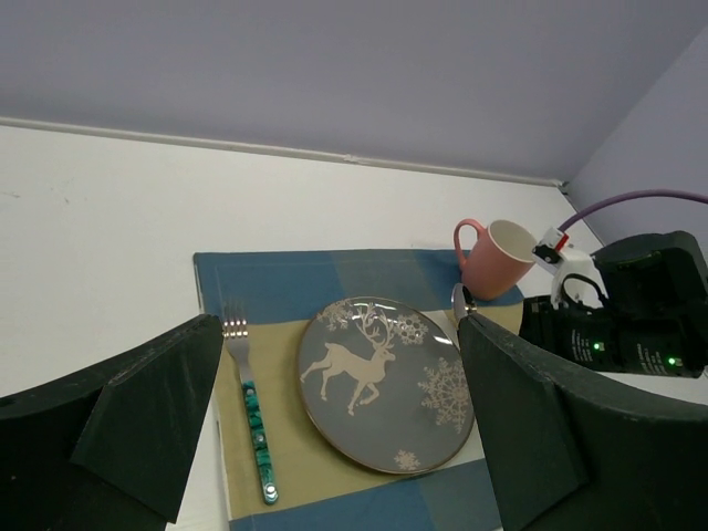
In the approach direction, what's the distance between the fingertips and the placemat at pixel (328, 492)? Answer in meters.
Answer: approx. 0.01 m
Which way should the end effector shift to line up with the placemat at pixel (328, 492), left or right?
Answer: left
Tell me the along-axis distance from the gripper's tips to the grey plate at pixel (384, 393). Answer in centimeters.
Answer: approx. 12 cm
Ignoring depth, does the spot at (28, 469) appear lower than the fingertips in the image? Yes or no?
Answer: yes
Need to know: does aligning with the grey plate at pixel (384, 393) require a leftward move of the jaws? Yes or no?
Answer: no
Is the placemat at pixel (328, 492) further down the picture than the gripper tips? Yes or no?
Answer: yes
